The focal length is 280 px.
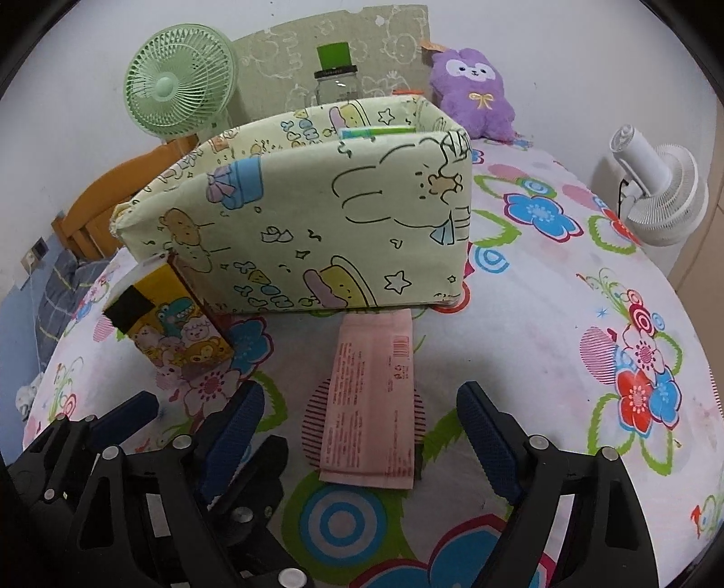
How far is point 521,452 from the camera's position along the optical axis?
0.065 m

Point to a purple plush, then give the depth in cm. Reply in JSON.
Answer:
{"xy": [473, 88], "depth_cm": 32.1}

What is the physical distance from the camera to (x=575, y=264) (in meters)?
0.162

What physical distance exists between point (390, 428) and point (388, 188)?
97 mm

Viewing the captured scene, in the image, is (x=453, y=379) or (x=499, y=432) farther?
(x=453, y=379)

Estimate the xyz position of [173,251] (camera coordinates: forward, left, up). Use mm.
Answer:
(124, 101, 31)

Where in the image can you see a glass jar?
(335,79)

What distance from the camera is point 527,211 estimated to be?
0.213 m

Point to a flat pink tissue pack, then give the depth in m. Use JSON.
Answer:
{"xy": [373, 398], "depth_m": 0.118}

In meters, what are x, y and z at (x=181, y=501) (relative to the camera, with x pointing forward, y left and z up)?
(0.045, 0.044, -0.047)

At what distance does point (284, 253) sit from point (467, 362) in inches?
4.13

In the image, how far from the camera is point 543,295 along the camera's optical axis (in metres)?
0.149

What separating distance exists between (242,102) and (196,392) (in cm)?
61.8

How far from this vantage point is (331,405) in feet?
0.392

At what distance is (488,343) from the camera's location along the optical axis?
0.136m

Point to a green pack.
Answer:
(376,131)

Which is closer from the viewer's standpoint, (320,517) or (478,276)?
(320,517)

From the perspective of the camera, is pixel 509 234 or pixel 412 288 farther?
pixel 509 234

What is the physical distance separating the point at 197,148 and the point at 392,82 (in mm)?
449

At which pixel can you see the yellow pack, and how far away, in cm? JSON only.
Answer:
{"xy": [170, 317], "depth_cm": 12.0}

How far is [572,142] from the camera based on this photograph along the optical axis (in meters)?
0.430

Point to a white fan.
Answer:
[656, 190]

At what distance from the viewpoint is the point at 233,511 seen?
67 mm
